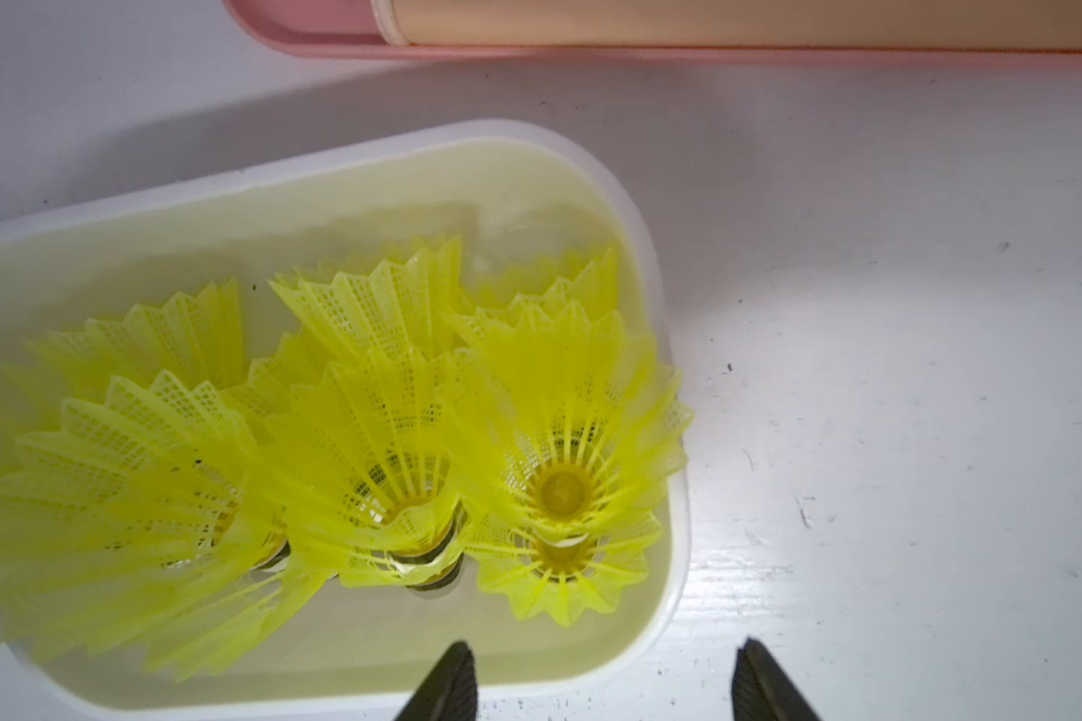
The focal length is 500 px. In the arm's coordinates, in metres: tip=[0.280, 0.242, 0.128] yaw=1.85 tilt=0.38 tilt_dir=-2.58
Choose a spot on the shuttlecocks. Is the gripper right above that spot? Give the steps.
Shuttlecocks: at (555, 482)
Going straight down, the gripper lands at: (618, 550)
Gap right in the image ≈ -0.019 m
Gap up in the image ≈ 0.017 m
Image right, in the arm's axes = (cos(yaw), sin(yaw)) = (cos(1.85), sin(1.85)) = (-0.276, 0.961)
Image up, in the arm's axes = (-sin(yaw), cos(yaw)) = (-0.961, -0.276)
Move = gap right × image right + gap up × image up = -0.019 × (-0.276, 0.961) + 0.017 × (-0.961, -0.276) = (-0.011, -0.023) m
Goal = tip + move = (0.280, 0.242) + (-0.011, -0.023) = (0.269, 0.219) m
Length of the move = √((-0.011)² + (-0.023)²) = 0.025 m
Lined up (within 0.02 m)? 0.025 ≥ 0.02, so no
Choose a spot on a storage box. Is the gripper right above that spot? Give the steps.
Storage box: at (503, 132)
Going straight down, the gripper lands at: (618, 550)
Gap right in the image ≈ -0.034 m
Gap up in the image ≈ 0.111 m
Image right, in the arm's axes = (cos(yaw), sin(yaw)) = (cos(1.85), sin(1.85)) = (-0.276, 0.961)
Image up, in the arm's axes = (-sin(yaw), cos(yaw)) = (-0.961, -0.276)
Move = gap right × image right + gap up × image up = -0.034 × (-0.276, 0.961) + 0.111 × (-0.961, -0.276) = (-0.097, -0.063) m
Goal = tip + move = (0.280, 0.242) + (-0.097, -0.063) = (0.183, 0.179) m
Length of the move = √((-0.097)² + (-0.063)²) = 0.116 m
Lined up (within 0.02 m)? 0.116 ≥ 0.02, so no
